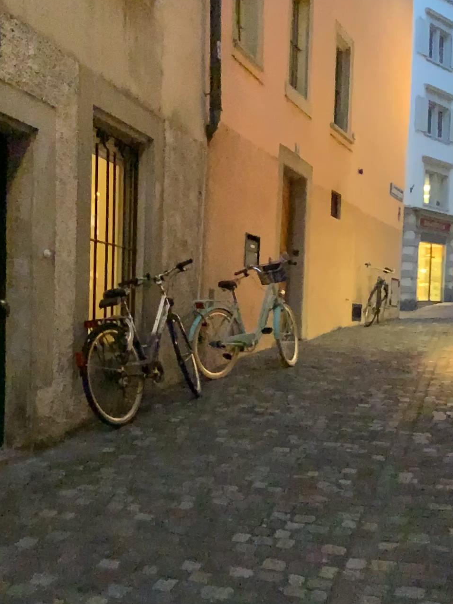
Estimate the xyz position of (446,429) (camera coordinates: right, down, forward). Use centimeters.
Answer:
(136, 80, 469)

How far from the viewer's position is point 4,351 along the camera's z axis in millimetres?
4455

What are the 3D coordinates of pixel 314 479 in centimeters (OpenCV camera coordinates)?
(45, 91, 382)

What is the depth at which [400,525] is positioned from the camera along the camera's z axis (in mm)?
3207

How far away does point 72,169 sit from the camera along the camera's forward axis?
482 centimetres

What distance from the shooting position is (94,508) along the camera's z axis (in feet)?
11.3

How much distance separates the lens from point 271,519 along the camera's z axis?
332 centimetres

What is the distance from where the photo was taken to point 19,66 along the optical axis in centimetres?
428

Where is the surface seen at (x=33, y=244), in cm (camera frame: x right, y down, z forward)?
(-117, -34, 456)

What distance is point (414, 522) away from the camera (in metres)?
3.24

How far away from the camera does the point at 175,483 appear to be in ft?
12.5

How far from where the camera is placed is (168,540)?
10.1 feet
